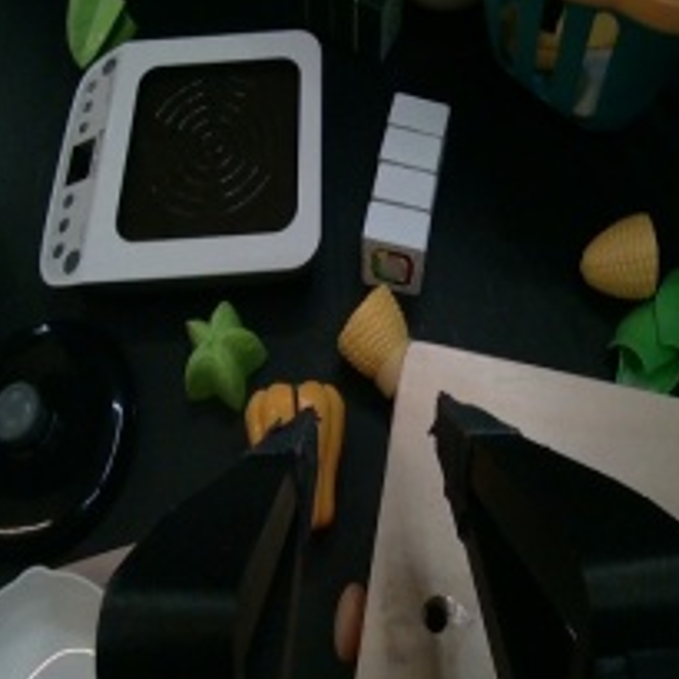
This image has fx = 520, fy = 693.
[request] Quick one: depth of the black lid in millimetres? Just the number.
[reply] 278
[request] Does this frame include the wooden board? Reply YES or NO.
[reply] YES
[request] Find a white scale. Give the pixel, then the depth in millimetres.
[reply] (193,157), 336 mm
[request] Identify the one closer to the camera: the point at (415,518) or the point at (41,597).
[reply] point at (415,518)
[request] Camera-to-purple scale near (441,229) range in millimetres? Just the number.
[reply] No purple scale in view
